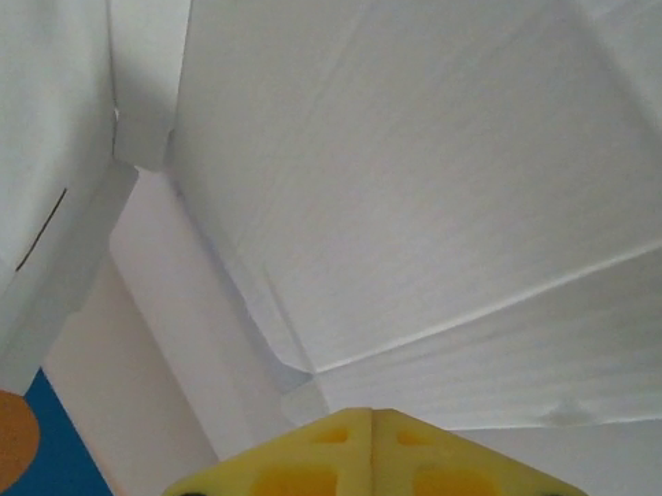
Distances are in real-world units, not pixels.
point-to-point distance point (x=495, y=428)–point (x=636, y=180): 85 millimeters
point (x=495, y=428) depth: 140 millimeters
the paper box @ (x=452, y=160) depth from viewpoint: 109 millimeters
